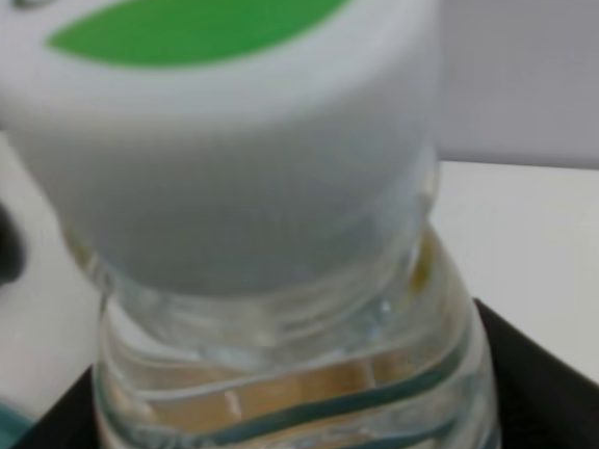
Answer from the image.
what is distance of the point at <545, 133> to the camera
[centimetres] 34.0 cm
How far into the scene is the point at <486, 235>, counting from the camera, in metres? 0.325 m
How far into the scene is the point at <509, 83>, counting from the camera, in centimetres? 31.7 cm
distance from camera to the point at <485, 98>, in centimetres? 32.6 cm
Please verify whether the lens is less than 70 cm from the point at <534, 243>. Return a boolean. true
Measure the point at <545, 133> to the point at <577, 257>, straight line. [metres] 0.071 m
